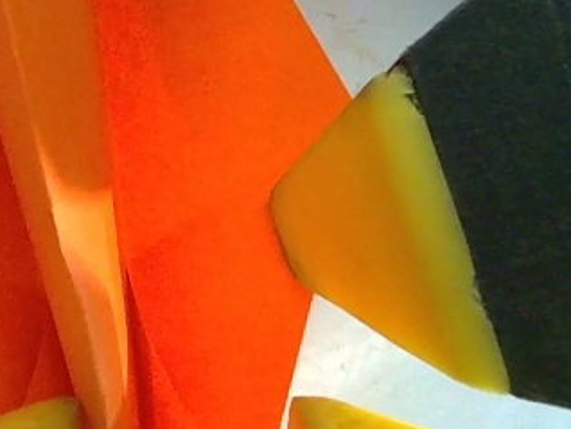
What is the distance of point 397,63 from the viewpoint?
0.242 feet

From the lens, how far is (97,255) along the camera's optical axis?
9.8cm

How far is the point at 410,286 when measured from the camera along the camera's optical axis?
0.080m

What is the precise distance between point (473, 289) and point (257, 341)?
0.206 ft

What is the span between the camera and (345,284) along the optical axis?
0.308 feet

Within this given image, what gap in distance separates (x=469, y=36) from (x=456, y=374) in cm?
3.5

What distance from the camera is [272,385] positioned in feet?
0.437

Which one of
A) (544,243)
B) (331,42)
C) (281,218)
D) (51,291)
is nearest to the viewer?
(544,243)

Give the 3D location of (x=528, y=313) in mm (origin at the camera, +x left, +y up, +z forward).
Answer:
(-23, -9, 72)

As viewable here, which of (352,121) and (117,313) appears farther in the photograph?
(117,313)

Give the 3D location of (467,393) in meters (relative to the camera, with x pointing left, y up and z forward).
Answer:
(-0.036, -0.036, 0.153)

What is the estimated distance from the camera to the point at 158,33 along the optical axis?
11.8 cm

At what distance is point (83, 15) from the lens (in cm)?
10.6

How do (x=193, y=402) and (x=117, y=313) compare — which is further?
(x=193, y=402)

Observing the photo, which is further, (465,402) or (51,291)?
(465,402)

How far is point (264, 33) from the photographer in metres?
0.125

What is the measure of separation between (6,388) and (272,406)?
0.159ft

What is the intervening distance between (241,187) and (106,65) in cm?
3.2

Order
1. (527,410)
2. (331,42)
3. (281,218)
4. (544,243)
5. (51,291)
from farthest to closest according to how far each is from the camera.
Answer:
(527,410) → (331,42) → (281,218) → (51,291) → (544,243)

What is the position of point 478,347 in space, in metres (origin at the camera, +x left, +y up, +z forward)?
(-0.019, -0.013, 0.076)

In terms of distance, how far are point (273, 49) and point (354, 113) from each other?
5.1 cm

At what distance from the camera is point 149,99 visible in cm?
11.8

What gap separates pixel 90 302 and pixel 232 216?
0.039m
